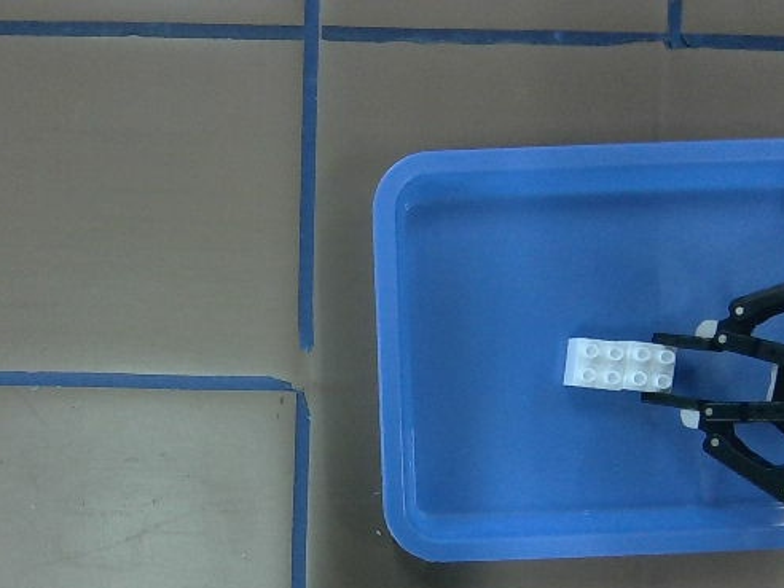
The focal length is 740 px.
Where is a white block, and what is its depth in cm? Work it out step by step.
Pixel: (607, 365)
Edge pixels: (567, 361), (673, 369)
Apparent span = √((673 − 567)² + (369 − 361)²) = 106 px
Real span ≈ 6.8 cm
Depth = focal length × real span ÷ apparent span = 740 × 6.8 ÷ 106 = 47.5 cm
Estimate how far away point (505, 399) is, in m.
0.51
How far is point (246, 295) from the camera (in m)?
0.51
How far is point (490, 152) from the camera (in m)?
0.47
